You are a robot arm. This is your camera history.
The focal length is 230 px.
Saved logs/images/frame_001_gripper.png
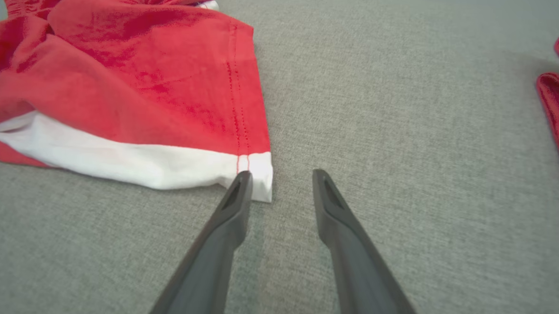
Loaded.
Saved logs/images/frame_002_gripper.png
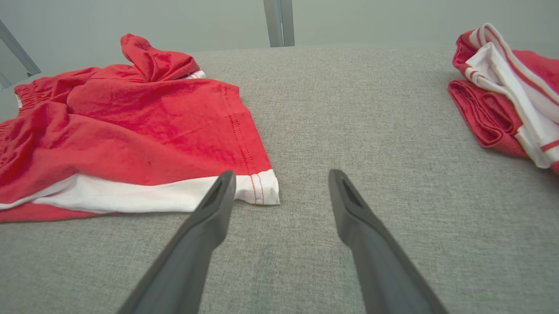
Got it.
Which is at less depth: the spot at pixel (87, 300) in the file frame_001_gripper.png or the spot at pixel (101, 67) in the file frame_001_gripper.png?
spot at pixel (87, 300) in the file frame_001_gripper.png
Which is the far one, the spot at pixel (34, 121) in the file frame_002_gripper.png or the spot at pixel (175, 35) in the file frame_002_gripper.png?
spot at pixel (175, 35) in the file frame_002_gripper.png
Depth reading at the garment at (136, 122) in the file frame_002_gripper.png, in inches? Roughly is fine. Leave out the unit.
8
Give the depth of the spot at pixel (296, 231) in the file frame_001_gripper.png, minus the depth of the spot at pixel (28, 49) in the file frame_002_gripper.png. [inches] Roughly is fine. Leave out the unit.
-24
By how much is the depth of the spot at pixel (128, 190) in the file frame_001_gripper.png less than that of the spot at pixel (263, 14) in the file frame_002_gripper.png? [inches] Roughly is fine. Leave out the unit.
18
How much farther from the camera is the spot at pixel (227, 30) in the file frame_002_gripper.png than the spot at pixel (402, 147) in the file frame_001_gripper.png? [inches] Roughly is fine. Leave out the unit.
19
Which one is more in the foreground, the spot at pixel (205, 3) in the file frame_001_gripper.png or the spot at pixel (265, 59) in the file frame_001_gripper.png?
spot at pixel (265, 59) in the file frame_001_gripper.png
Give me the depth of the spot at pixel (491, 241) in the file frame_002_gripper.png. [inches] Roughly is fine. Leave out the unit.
5
